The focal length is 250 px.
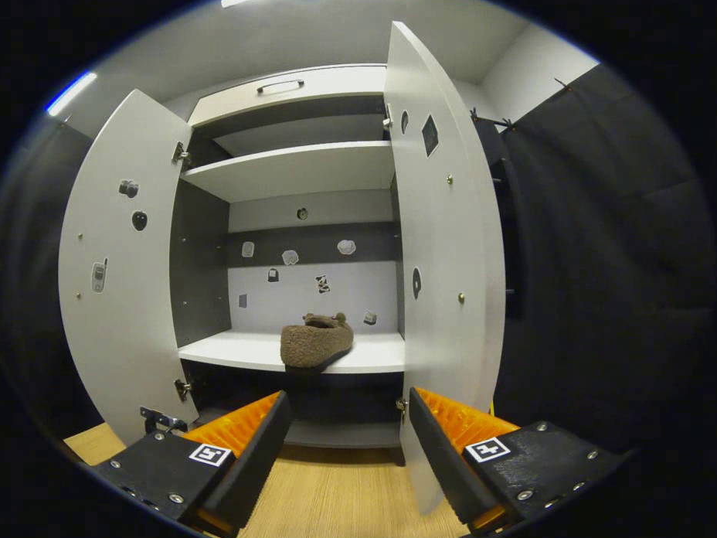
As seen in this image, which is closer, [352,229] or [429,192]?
[429,192]

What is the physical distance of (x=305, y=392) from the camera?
0.575 m

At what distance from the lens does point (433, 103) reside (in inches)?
6.17

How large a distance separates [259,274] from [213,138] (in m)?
0.474

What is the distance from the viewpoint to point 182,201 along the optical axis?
0.437 m

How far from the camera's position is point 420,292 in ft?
0.896

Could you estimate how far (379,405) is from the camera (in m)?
0.505

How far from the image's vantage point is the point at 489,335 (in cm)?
12.0

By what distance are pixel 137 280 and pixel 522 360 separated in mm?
1109

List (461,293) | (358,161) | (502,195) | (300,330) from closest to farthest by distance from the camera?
1. (461,293)
2. (300,330)
3. (358,161)
4. (502,195)

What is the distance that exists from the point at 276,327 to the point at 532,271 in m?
0.872

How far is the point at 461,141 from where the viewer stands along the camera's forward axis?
0.128 meters

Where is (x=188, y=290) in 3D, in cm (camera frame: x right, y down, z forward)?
(-38.9, 5.3, 46.7)

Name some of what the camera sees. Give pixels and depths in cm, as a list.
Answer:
- white shelf (236, 349): 45.2 cm

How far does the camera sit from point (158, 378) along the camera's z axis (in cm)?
29.8

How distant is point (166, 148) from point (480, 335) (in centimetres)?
61.0

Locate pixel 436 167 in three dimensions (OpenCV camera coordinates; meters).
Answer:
(0.067, -0.099, 0.187)

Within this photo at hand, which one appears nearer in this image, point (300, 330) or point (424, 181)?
point (424, 181)
